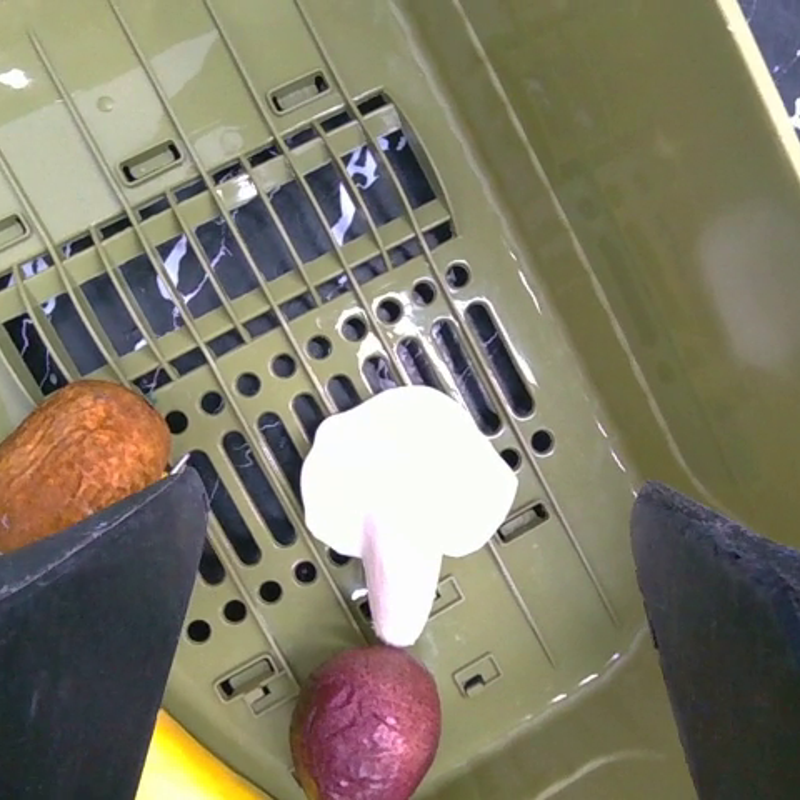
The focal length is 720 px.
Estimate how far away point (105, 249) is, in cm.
27.3
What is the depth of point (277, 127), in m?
0.282
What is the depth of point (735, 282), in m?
0.190
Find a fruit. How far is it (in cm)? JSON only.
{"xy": [365, 725], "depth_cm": 24.1}
